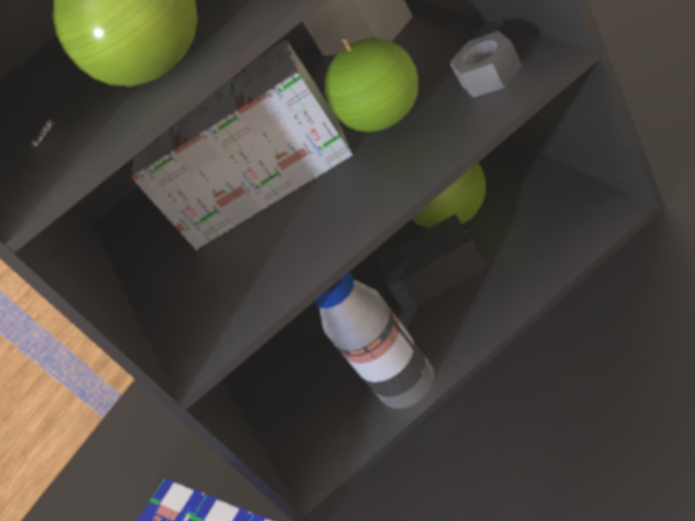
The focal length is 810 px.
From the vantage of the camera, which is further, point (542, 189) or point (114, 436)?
point (114, 436)

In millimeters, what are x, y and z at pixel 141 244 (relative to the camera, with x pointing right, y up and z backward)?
(-165, 13, -650)

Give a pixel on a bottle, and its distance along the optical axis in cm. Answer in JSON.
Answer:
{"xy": [375, 343], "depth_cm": 54.6}

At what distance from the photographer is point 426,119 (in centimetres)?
56.2

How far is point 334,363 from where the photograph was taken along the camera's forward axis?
658 millimetres

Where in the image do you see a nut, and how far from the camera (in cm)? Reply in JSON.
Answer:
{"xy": [490, 69], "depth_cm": 53.0}

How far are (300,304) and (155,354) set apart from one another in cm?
11.1

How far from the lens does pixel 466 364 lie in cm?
58.6

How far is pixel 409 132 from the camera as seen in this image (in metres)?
0.56

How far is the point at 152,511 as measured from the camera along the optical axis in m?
0.64

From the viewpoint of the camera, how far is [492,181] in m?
0.71

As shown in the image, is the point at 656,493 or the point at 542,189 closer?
the point at 656,493

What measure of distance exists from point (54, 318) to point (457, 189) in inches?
87.47

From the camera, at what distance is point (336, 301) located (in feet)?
1.73

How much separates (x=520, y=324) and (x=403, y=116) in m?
0.17

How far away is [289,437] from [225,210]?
0.18 meters

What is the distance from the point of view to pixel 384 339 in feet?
1.80

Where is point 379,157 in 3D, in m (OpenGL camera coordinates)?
(0.022, 0.071, -0.558)

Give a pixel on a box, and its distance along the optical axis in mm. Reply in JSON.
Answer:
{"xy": [241, 148], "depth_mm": 559}
